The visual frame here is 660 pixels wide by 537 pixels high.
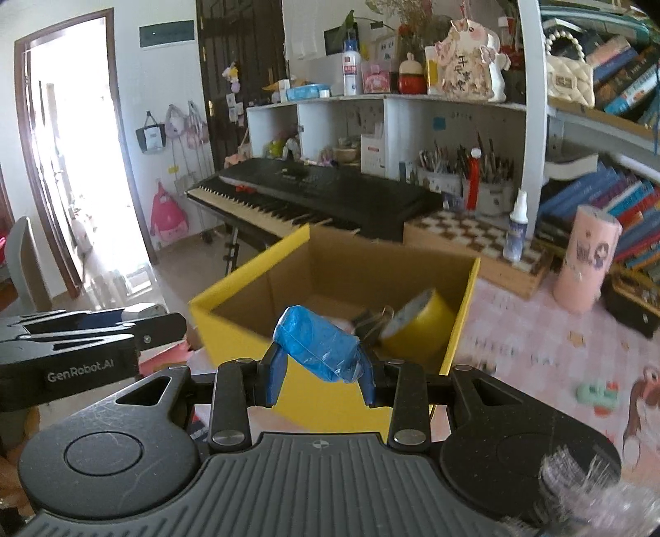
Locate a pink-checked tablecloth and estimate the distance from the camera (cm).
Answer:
(536, 338), 34.6 cm

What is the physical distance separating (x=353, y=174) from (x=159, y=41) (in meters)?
2.111

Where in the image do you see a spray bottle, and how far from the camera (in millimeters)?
(517, 225), 408 millimeters

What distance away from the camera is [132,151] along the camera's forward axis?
1.888m

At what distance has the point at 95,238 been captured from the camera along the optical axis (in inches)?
110.29

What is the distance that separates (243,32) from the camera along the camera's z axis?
1.397 metres

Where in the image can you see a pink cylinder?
[585, 260]

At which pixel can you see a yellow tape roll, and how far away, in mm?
[416,326], 290 mm

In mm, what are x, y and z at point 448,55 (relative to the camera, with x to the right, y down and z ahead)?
(264, -444, 468)

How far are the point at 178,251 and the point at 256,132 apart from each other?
151.4cm

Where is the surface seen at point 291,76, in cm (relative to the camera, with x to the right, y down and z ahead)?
(-12.9, -94.9, 126.1)

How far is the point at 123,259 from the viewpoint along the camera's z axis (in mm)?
2432

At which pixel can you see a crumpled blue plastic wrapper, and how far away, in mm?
[319, 349], 128 mm

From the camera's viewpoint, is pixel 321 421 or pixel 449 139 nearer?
pixel 321 421

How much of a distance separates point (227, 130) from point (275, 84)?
1007mm

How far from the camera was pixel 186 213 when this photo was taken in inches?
91.97

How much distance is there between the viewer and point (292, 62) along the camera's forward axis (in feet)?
3.973

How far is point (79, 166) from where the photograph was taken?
6.837 feet

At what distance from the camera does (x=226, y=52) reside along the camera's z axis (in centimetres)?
160.4

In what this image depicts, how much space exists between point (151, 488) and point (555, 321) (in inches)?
20.12

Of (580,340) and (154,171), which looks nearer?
(580,340)

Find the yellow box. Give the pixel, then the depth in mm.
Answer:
(330,397), 222 mm

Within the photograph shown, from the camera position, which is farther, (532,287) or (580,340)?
(532,287)
